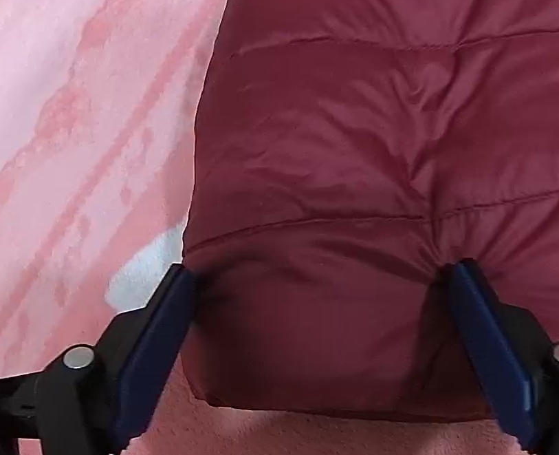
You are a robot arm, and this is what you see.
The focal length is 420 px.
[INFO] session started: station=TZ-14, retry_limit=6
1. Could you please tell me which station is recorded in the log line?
Station TZ-14
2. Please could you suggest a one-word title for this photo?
Grasping
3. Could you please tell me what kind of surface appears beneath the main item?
It is a soft-looking pink surface with lighter and darker patches, much like a blanket.
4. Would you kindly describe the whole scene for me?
A shiny, quilted maroon item, which looks like a folded puffer jacket, lies on a patterned pink surface. Two dark gripper fingers with blue pads reach in from the bottom of the view, and their tips are at the fabric.
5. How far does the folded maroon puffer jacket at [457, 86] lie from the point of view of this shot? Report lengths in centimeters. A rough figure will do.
12 centimeters
